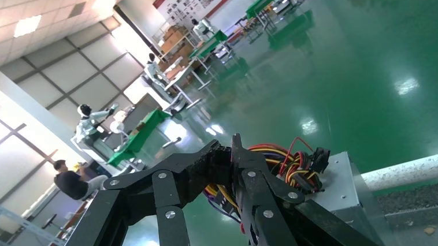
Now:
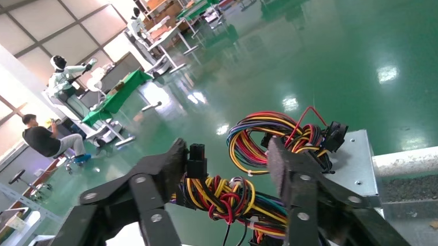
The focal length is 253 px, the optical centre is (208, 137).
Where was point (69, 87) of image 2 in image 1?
[94, 132]
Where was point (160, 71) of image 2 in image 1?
[178, 108]
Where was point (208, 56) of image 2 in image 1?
[222, 89]
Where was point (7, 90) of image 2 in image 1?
[40, 140]
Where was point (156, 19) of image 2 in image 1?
[170, 60]
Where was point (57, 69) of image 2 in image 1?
[83, 116]
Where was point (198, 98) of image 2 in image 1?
[216, 130]
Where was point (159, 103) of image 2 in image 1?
[179, 138]
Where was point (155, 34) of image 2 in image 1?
[170, 75]
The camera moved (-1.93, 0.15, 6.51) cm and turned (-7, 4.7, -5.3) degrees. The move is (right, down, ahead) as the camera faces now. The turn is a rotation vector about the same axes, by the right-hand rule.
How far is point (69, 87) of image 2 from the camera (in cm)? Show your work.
In image 1: (94, 132)
Lens distortion: small
With the camera's turn undone = (94, 132) rotated by (7, -4.7, 5.3) degrees = (69, 88)
Parallax in y = 88 - 87 = 1 px, too small to triangulate
Depth by eye ~ 359.7 cm
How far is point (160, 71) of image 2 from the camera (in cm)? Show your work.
In image 1: (178, 108)
Lens distortion: small
With the camera's turn undone = (178, 108) rotated by (7, -4.7, 5.3) degrees = (160, 72)
Parallax in y = 72 - 71 = 1 px, too small to triangulate
Depth by eye ~ 548.4 cm
